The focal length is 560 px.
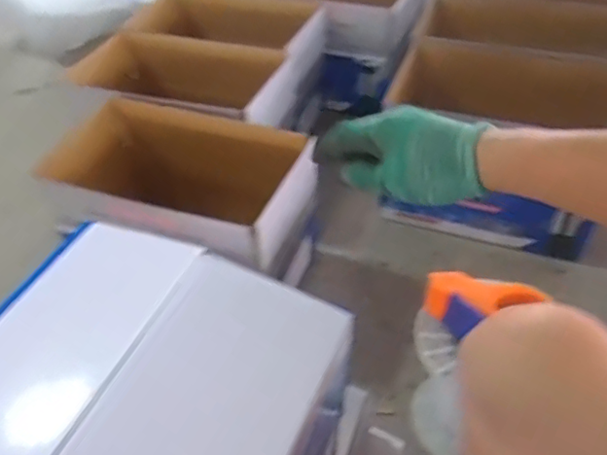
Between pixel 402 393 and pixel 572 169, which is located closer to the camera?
pixel 572 169

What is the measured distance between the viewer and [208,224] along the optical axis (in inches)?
31.60

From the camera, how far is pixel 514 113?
1.166 m

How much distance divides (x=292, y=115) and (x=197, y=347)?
85.7 cm

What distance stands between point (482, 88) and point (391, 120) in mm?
770

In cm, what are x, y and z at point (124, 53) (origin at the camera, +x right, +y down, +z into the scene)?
(-39.2, -38.1, 123.6)

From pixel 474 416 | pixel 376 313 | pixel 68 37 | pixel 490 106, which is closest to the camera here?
pixel 474 416

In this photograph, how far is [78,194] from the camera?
85.3 centimetres

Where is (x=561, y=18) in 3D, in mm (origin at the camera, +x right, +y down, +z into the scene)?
(564, -456, 1230)

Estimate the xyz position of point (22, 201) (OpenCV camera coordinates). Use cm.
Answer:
(-65.6, -6.0, 131.8)

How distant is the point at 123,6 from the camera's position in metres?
1.666

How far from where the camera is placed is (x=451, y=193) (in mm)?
433

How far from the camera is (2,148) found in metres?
1.379

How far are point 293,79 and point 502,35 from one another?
0.525 meters

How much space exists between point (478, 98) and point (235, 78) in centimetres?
51.7

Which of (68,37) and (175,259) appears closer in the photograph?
(175,259)

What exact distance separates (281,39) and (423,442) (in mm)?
952

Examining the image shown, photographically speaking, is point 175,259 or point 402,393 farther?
point 402,393

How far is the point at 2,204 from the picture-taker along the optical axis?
50.80 inches

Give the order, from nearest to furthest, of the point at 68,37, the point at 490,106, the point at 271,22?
1. the point at 490,106
2. the point at 271,22
3. the point at 68,37

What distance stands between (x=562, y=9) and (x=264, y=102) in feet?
2.210

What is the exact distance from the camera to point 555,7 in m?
1.209

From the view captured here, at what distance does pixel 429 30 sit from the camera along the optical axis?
1.353m
